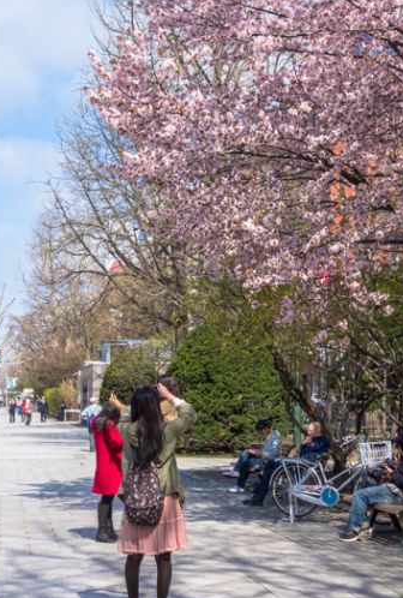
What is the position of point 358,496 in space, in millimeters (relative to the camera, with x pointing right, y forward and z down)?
(1756, 14163, 2196)

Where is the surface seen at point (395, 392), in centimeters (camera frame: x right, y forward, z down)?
(266, 1722, 127)

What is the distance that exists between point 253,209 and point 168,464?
6.79 meters

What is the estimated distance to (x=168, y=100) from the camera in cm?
1568

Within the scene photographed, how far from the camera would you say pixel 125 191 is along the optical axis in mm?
29806

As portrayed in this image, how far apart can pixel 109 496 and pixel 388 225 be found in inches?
172

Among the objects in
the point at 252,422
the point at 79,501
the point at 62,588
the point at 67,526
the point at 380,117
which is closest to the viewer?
the point at 62,588

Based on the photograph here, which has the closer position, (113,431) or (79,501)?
(113,431)

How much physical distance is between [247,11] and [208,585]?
682cm

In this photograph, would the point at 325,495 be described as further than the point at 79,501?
No

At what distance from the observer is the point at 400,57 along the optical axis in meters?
12.8

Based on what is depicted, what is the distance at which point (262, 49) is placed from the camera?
1367 centimetres

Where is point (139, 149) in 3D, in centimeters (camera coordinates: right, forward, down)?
(-86, 1714, -206)

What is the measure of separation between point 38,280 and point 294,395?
33.3 m

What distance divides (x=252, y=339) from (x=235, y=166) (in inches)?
178

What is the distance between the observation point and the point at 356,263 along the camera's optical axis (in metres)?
14.8

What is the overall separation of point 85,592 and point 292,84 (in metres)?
6.31

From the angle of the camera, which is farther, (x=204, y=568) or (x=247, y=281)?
(x=247, y=281)

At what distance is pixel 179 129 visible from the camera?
49.6 ft

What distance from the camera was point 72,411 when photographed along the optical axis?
78.9 m

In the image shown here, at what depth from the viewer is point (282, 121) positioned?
1442 cm

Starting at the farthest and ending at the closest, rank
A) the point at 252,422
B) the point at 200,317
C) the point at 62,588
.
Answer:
1. the point at 252,422
2. the point at 200,317
3. the point at 62,588

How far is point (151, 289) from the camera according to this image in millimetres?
33907
